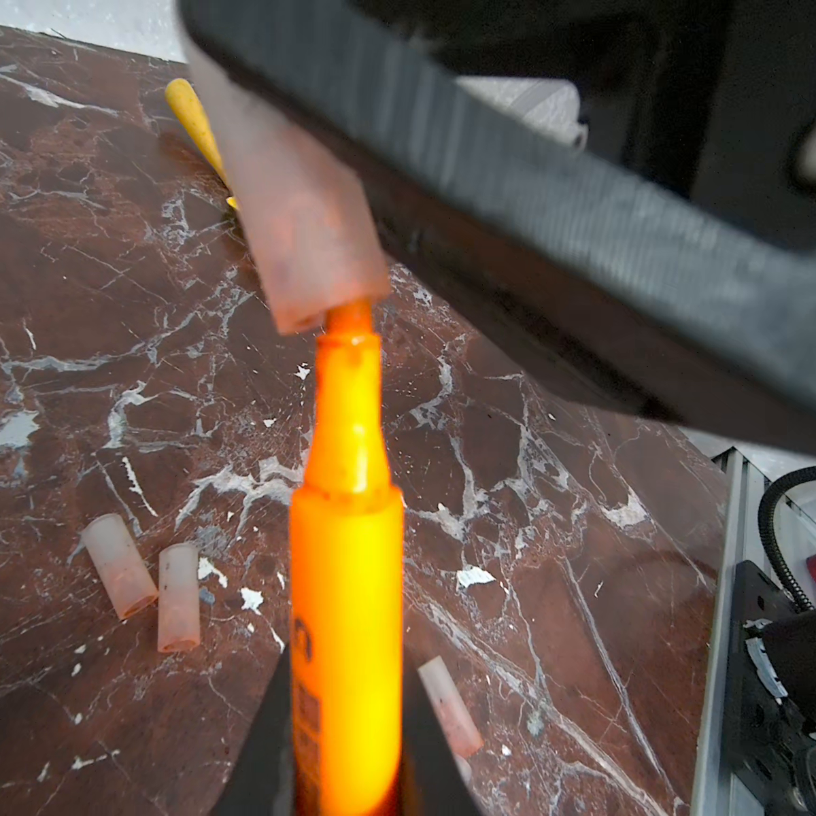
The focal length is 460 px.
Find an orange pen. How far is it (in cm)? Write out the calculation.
Position in the image: (349, 514)
Endpoints: (291, 557), (402, 557)
Apparent size = 402 - 291 = 111 px
True size ≈ 1.4 cm
Distance from the camera = focal length · true size / apparent size = 460 · 1.4 / 111 = 5.8 cm
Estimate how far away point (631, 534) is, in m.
0.36
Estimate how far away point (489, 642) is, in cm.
24.5
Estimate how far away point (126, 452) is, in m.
0.22
